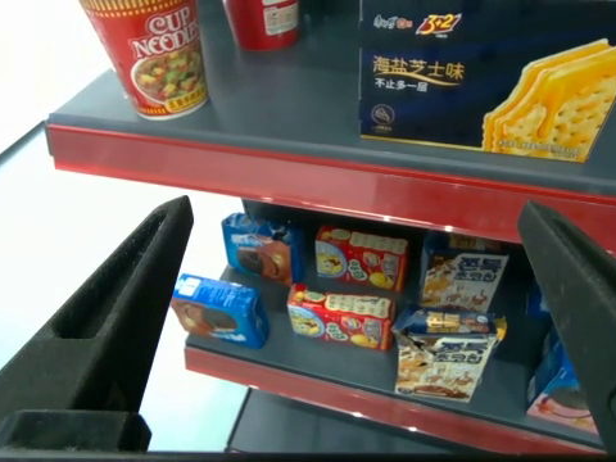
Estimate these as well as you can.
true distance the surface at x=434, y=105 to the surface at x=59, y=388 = 28.0 cm.
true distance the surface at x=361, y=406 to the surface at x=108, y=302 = 59.4 cm.
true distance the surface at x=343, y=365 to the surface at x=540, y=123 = 44.9 cm.
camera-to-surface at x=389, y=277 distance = 67.8 cm.
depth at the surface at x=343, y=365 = 62.0 cm.
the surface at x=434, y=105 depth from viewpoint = 29.1 cm.
